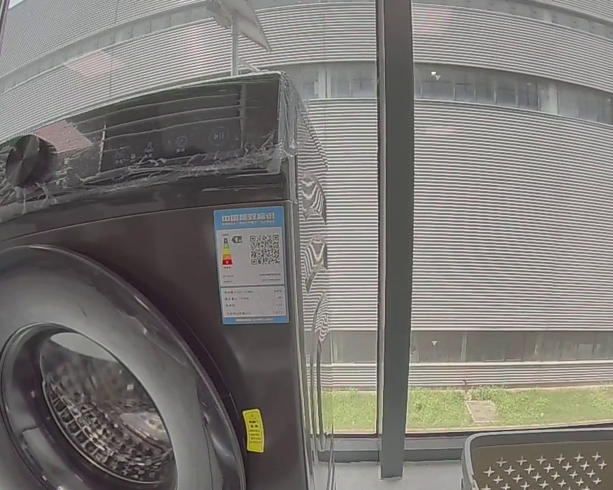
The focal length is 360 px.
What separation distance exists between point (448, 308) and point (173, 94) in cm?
86.5

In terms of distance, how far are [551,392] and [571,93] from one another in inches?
36.78

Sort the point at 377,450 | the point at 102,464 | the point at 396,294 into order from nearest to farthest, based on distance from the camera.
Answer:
the point at 102,464 → the point at 396,294 → the point at 377,450

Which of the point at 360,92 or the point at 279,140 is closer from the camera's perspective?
the point at 279,140

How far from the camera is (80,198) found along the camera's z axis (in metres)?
0.35

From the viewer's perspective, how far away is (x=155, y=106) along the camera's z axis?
34.5cm

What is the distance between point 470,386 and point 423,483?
334 mm

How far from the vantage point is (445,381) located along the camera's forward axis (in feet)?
3.13

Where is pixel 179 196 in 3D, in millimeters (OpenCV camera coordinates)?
(-119, -49, 338)

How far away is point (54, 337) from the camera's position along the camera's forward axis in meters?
0.42

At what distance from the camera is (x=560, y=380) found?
901 millimetres

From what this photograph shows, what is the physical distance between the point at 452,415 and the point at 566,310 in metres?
0.49

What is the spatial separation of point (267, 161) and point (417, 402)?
924 millimetres

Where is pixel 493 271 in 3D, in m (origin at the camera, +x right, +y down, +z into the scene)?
(0.524, 0.056, 0.926)

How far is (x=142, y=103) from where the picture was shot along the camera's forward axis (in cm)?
34.8

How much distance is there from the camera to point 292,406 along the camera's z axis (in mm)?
337

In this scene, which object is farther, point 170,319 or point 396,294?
point 396,294

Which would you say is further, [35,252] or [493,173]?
[493,173]

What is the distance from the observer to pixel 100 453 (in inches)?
18.62

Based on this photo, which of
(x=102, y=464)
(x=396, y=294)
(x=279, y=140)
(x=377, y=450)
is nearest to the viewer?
(x=279, y=140)

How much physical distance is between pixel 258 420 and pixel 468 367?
827 millimetres

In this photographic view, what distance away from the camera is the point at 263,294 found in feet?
1.10

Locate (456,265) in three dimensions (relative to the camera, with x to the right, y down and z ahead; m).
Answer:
(0.414, 0.045, 0.940)
